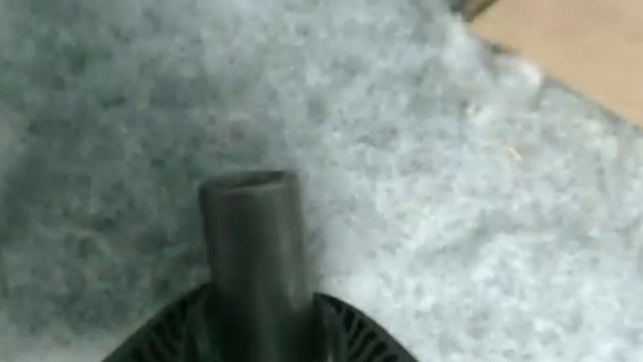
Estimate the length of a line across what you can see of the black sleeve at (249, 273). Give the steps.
Physical size ≈ 1.8 cm
Opposite edges: (211, 279), (308, 266)
Size in pixels = √((308 - 211)² + (279 - 266)²) = 98 px
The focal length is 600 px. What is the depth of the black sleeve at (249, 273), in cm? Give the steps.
Depth = focal length · physical size / size in pixels = 600 · 1.8 / 98 = 11.0 cm
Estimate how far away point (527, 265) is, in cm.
12.9
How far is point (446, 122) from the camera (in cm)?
12.7
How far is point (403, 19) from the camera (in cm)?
12.7
